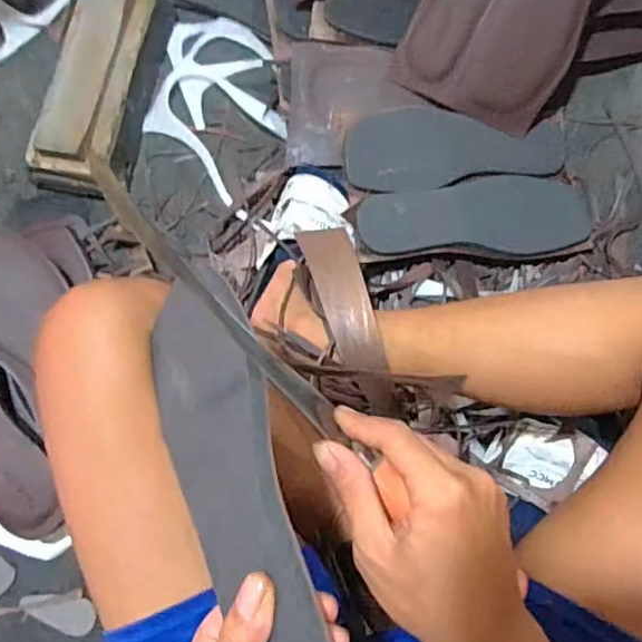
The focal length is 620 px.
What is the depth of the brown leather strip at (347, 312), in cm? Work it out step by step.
Edge pixels: (321, 230), (381, 416)
Physical size ~ 16.3 cm
Size in the image = sqrt((381 - 321)**2 + (416 - 230)**2) = 195 px
Depth = focal length * physical size / size in the image = 620 * 16.3 / 195 = 51.8 cm
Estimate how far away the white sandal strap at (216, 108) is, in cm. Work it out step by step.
Edge pixels: (243, 25), (180, 234)
Physical size ~ 24.1 cm
Size in the image = sqrt((243 - 180)**2 + (234 - 25)**2) = 218 px
Depth = focal length * physical size / size in the image = 620 * 24.1 / 218 = 68.5 cm
